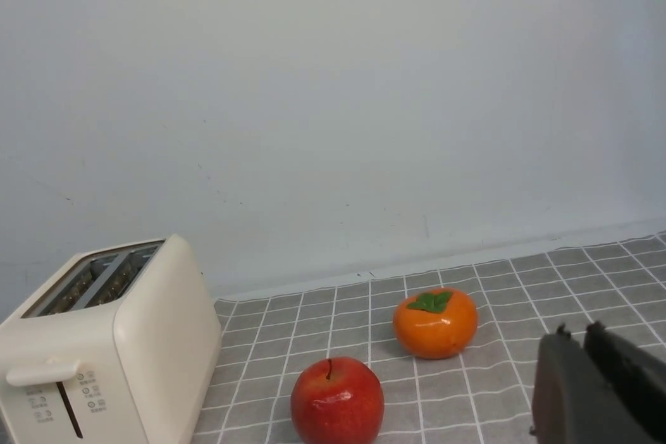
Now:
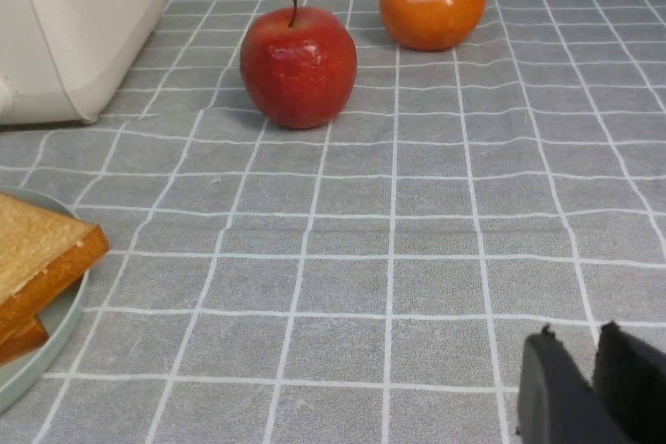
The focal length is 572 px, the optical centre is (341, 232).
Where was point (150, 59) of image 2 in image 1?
[214, 397]
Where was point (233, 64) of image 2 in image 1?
[282, 396]
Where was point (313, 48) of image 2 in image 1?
[348, 397]
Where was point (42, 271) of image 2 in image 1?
out of view
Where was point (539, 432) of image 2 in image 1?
on the gripper
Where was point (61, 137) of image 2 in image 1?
out of view
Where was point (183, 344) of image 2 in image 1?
out of view
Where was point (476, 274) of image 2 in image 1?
out of view
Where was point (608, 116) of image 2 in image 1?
hidden
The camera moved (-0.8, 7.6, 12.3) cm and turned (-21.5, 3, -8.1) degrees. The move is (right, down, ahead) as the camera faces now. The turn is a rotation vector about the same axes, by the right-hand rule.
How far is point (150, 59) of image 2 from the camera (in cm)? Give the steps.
In image 1: (214, 397)
Lens distortion: small
With the camera's turn undone = (214, 397) rotated by (21.5, -3, 8.1) degrees = (180, 158)
Shift in y = 158 − 59 = 99 px
Pixels from centre = 158 − 232 = -74 px
Depth = (focal length × move down − pixels from centre × move ahead) / shift = (572 × 7.6 − (-74) × 12.3) / 99 = (4347.2 − (-910.2)) / 99 = 5257.4 / 99 = 53.1 cm
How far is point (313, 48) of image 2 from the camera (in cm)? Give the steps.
In image 1: (348, 397)
Lens distortion: small
With the camera's turn undone = (348, 397) rotated by (21.5, -3, 8.1) degrees = (311, 176)
Shift in y = 176 − 48 = 128 px
Pixels from centre = 176 − 232 = -56 px
Depth = (focal length × move down − pixels from centre × move ahead) / shift = (572 × 7.6 − (-56) × 12.3) / 128 = (4347.2 − (-688.8)) / 128 = 5036 / 128 = 39.3 cm
